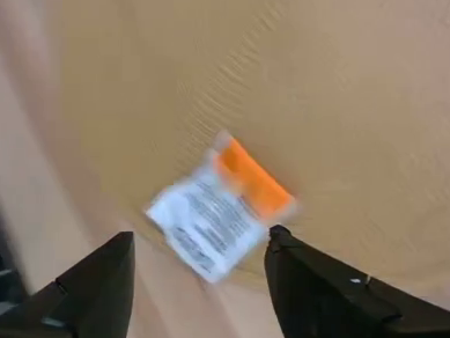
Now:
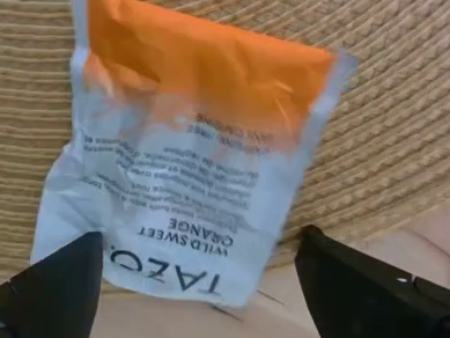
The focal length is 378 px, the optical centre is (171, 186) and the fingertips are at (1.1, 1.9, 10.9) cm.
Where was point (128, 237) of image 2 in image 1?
[188, 225]
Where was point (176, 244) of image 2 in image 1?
[204, 238]
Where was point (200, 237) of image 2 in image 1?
[215, 241]
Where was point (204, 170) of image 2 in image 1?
[232, 214]
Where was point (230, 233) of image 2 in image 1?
[227, 244]
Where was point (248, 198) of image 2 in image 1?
[241, 233]
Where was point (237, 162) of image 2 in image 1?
[246, 218]
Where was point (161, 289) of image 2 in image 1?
[186, 256]
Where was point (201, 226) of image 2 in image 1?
[218, 236]
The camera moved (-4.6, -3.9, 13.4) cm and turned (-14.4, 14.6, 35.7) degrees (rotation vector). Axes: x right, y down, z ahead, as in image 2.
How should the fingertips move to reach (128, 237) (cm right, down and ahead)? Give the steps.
Same point in image 1: (188, 225)
Lens distortion: small
Corrected for the turn = (188, 225) rotated by (14.4, -14.6, -35.7) degrees = (87, 147)
Disparity in y = 147 − 237 = -90 px
Pixels from centre = 147 − 186 = -39 px
Depth = (focal length × move down − pixels from centre × move ahead) / disparity = (378 × (-3.9) − (-39) × 13.4) / (-90) = (-1474.2 − (-522.6)) / (-90) = -951.6 / (-90) = 10.6 cm
Right of the camera = (x − centre x) × depth / focal length = (128 − 171) × 10.6 / 378 = -1.2 cm
Down from the camera = (y − centre y) × depth / focal length = (237 − 186) × 10.6 / 378 = 1.4 cm
From the fingertips = (right, down, depth) − fingertips = (-1.2, 1.4, 10.6) − (1.1, 1.9, 10.9) = (-2.3, -0.5, -0.3) cm
Between the fingers? maybe
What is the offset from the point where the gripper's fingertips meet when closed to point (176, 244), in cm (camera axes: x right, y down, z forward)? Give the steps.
Same point in image 1: (204, 238)
Lens distortion: small
Corrected for the turn = (204, 238) rotated by (14.4, -14.6, -35.7) degrees = (108, 148)
Disparity in y = 148 − 244 = -96 px
Pixels from centre = 148 − 186 = -38 px
Depth = (focal length × move down − pixels from centre × move ahead) / disparity = (378 × (-3.9) − (-38) × 13.4) / (-96) = (-1474.2 − (-509.2)) / (-96) = -965 / (-96) = 10.1 cm
Right of the camera = (x − centre x) × depth / focal length = (176 − 171) × 10.1 / 378 = 0.1 cm
Down from the camera = (y − centre y) × depth / focal length = (244 − 186) × 10.1 / 378 = 1.5 cm
From the fingertips = (right, down, depth) − fingertips = (0.1, 1.5, 10.1) − (1.1, 1.9, 10.9) = (-1.0, -0.4, -0.8) cm
Between the fingers? yes
